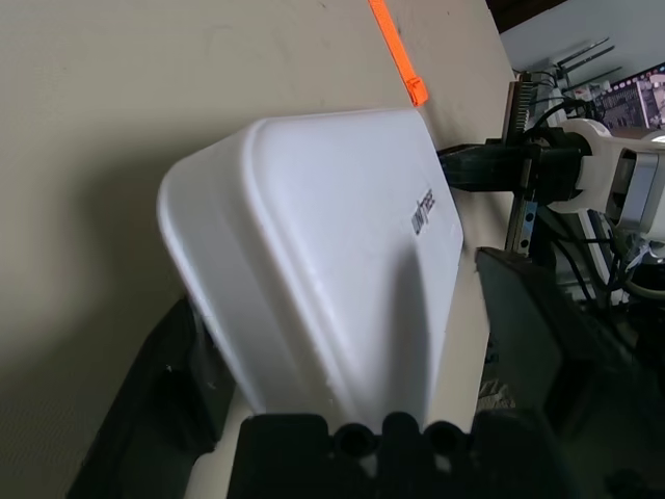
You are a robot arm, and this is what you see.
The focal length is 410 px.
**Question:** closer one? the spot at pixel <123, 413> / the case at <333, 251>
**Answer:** spot at pixel <123, 413>

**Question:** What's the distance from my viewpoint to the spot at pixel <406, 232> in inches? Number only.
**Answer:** 5.4

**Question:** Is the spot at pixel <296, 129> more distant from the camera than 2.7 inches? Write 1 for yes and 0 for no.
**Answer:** 1

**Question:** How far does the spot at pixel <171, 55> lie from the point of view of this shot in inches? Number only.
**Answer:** 5.4

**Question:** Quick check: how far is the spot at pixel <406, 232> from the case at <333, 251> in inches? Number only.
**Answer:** 2.0

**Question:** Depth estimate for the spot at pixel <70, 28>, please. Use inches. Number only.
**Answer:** 4.4

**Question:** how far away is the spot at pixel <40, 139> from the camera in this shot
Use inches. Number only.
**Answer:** 4.0

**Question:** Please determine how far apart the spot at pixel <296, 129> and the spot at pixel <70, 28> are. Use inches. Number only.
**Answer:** 2.9

